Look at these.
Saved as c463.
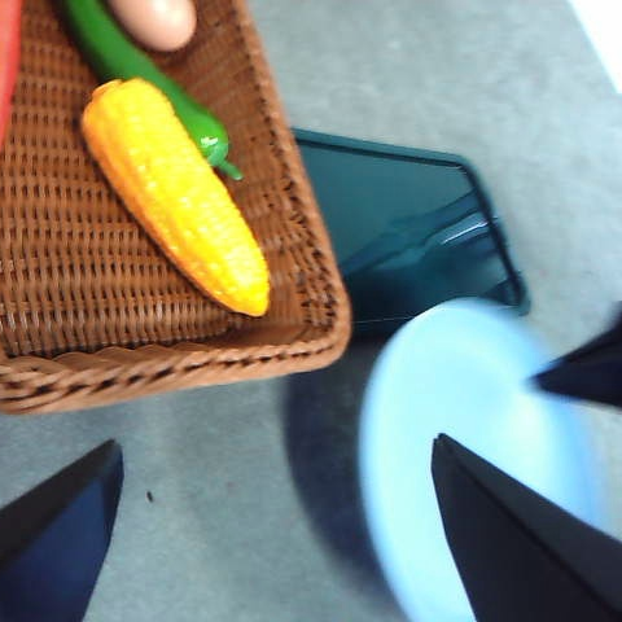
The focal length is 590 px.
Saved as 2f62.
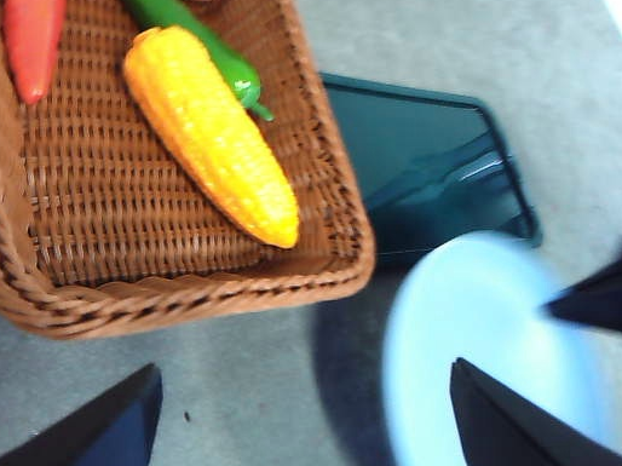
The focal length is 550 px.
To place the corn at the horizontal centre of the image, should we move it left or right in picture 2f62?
right
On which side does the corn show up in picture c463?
left
